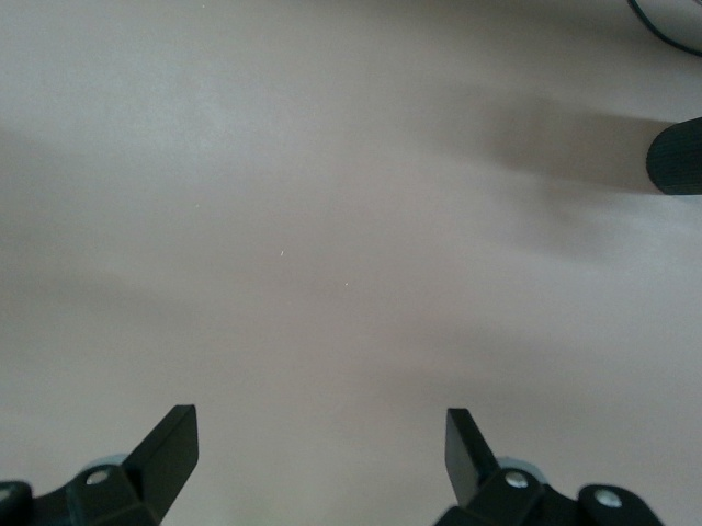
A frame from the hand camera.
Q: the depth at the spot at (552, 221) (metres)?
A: ~0.577 m
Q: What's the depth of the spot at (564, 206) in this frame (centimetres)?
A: ~57.4 cm
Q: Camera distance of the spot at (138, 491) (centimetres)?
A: ~11.2 cm
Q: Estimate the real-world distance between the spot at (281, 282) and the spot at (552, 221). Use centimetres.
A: ~38.1 cm
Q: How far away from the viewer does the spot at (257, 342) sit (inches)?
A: ~23.7 in
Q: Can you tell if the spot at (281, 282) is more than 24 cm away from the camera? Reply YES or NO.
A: YES
